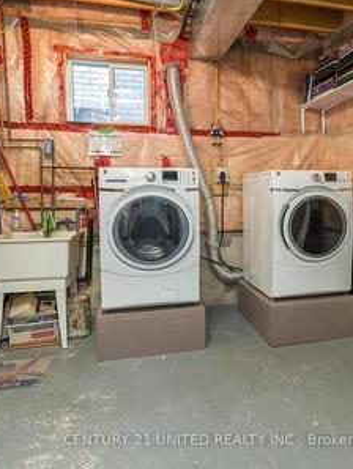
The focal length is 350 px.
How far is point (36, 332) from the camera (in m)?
2.527
